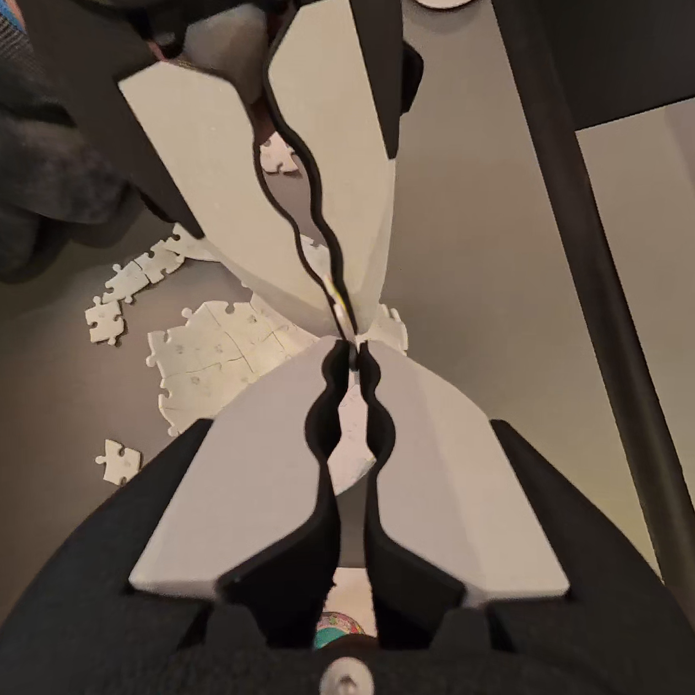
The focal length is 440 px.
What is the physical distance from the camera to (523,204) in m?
0.278

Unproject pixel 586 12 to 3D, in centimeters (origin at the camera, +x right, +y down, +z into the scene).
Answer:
(15.4, -21.2, 30.2)

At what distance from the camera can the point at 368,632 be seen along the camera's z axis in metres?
0.231

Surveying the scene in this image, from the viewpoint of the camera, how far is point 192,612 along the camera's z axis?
57 mm

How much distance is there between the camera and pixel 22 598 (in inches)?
2.33

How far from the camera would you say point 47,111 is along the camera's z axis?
0.871 ft

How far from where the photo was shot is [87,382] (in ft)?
1.047

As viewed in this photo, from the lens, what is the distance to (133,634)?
55mm

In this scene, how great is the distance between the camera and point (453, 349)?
26.4cm

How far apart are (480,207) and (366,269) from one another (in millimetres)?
173

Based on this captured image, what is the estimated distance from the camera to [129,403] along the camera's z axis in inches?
12.07

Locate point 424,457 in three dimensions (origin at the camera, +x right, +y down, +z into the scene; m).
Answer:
(0.015, 0.022, 0.084)

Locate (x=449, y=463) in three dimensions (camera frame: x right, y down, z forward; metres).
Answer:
(0.019, 0.023, 0.082)

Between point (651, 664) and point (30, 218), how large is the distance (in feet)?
1.328
